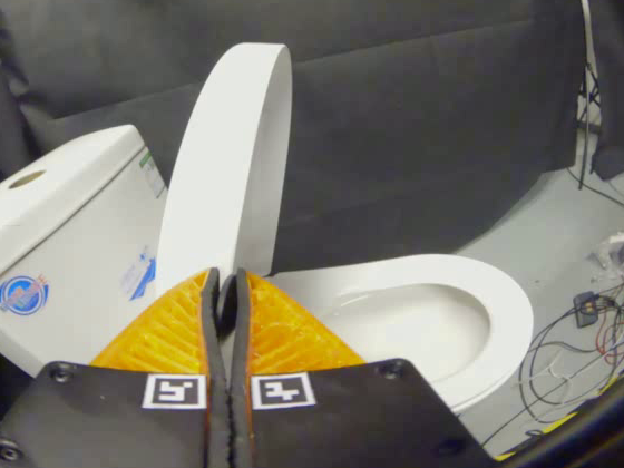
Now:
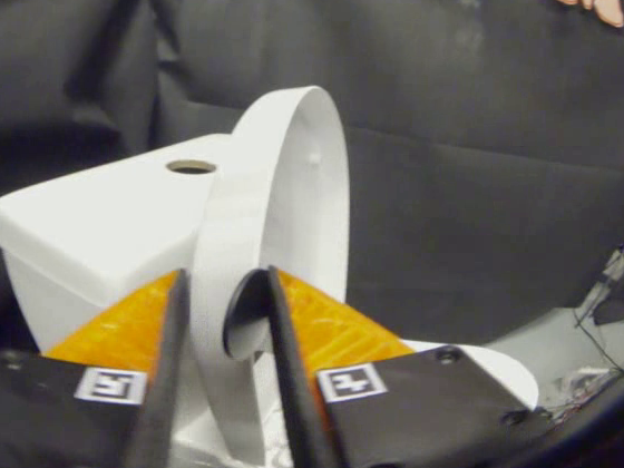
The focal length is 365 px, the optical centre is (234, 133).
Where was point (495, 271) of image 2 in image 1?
[436, 167]
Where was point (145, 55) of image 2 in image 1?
[1, 97]
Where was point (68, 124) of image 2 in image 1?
out of view
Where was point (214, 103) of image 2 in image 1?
[76, 112]
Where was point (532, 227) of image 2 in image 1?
[452, 114]
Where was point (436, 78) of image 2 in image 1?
[265, 10]
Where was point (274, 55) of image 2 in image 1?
[109, 48]
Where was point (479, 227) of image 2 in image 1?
[391, 132]
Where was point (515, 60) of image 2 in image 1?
out of view
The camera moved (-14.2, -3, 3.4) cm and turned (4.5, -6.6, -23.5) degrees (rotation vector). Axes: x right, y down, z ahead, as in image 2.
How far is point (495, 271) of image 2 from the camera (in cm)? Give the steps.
Same point in image 1: (436, 167)
Lens distortion: too large to triangulate
Depth by eye ≈ 58.3 cm
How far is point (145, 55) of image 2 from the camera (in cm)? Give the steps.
Same point in image 1: (1, 97)
Lens distortion: too large to triangulate
Depth by eye ≈ 54.6 cm
